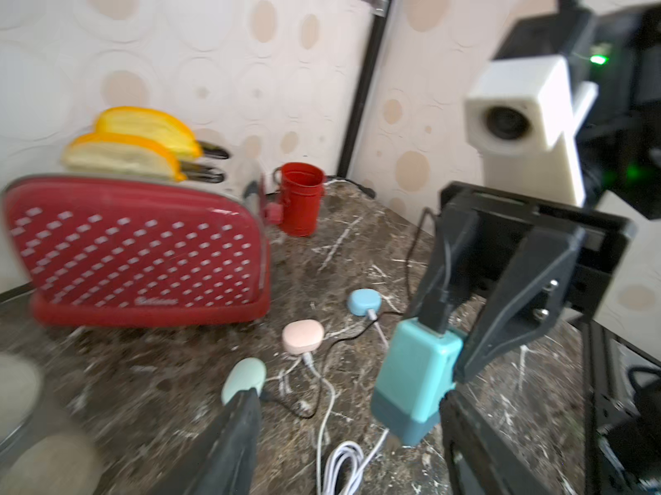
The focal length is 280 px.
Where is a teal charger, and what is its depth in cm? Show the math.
Pixel: (415, 375)
Edge pixels: (395, 434), (434, 332)
Span in pixels = sqrt((434 - 395)^2 + (434 - 332)^2) = 109 px
True span ≈ 4.6 cm
Distance = focal length * true span / span in pixels = 280 * 4.6 / 109 = 11.8 cm
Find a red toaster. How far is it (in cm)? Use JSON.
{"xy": [137, 251], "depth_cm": 30.2}
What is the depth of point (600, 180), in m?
0.19
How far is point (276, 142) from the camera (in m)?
0.67
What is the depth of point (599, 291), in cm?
14.7
